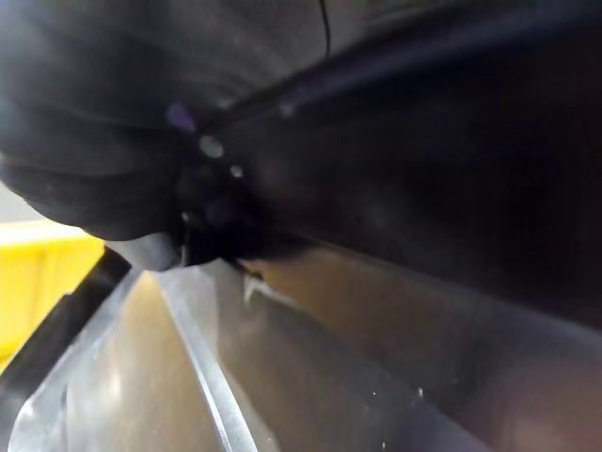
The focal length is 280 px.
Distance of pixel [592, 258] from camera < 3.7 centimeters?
no
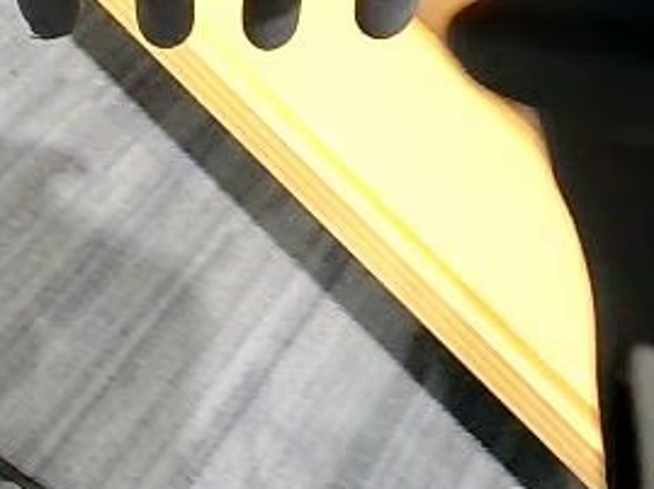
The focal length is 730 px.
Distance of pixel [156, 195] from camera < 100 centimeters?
yes
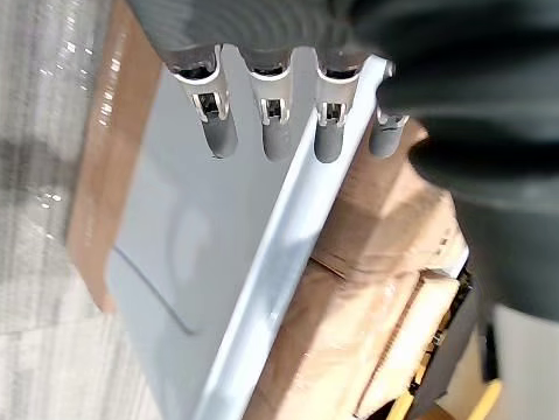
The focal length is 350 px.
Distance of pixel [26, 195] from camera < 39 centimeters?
no
